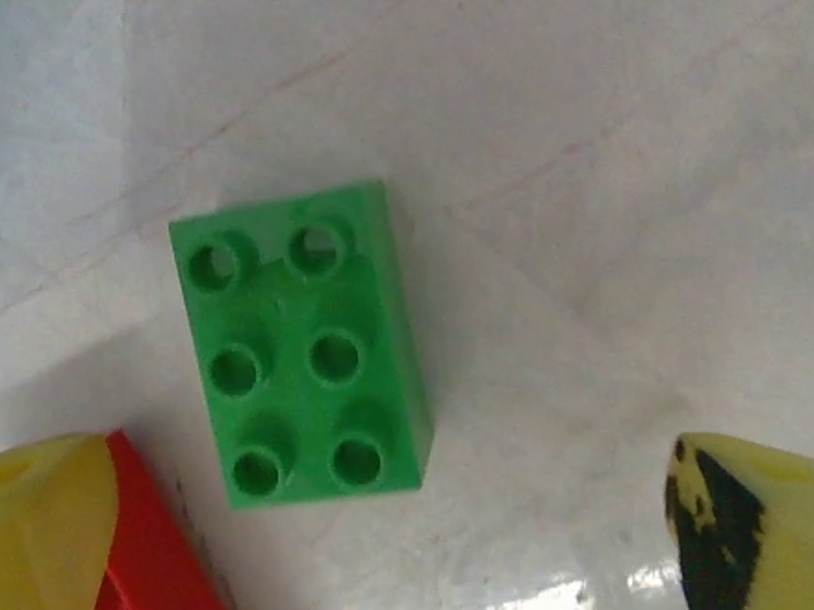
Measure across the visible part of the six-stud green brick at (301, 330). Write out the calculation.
Real span ≈ 4.7 cm
Endpoints: (275, 201), (335, 497)
Apparent span = √((335 − 275)² + (497 − 201)²) = 302 px
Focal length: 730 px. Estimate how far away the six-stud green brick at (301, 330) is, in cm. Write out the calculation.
Depth = focal length × real span / apparent span = 730 × 4.7 / 302 = 11.4 cm
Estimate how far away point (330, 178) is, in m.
0.128
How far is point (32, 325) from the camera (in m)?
0.141
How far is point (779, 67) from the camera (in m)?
0.115
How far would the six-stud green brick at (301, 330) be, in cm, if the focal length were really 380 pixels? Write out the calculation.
Depth = focal length × real span / apparent span = 380 × 4.7 / 302 = 5.9 cm
